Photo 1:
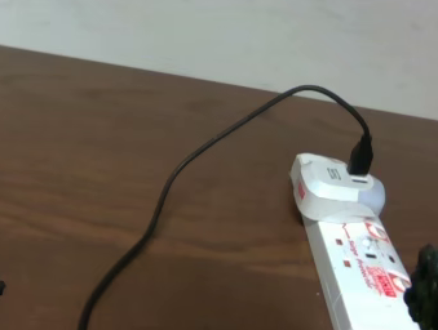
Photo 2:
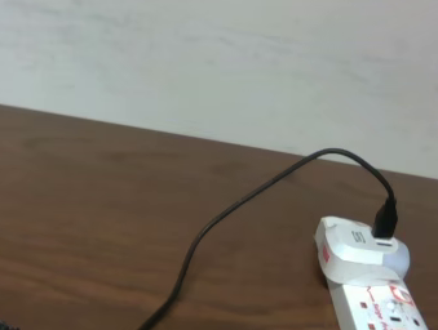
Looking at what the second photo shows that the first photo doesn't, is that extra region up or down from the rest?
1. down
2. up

2

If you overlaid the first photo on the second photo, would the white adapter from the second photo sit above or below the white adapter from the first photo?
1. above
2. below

2

